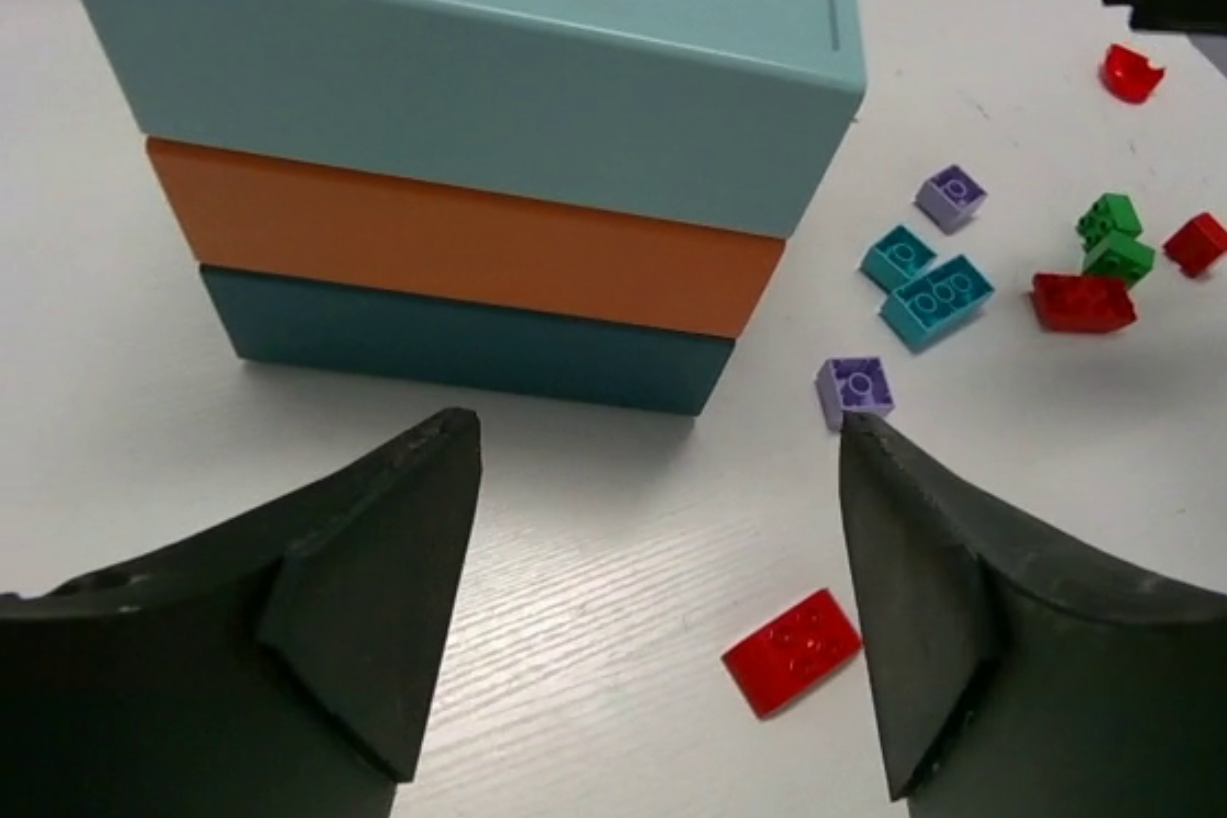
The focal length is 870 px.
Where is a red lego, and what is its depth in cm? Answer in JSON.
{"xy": [802, 648], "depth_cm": 38.9}
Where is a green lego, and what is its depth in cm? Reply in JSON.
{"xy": [1113, 213], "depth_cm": 57.3}
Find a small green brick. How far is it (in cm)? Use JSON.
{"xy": [1120, 257], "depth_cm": 55.5}
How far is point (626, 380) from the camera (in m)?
0.413
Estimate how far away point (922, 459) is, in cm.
11.6
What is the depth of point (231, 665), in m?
0.071
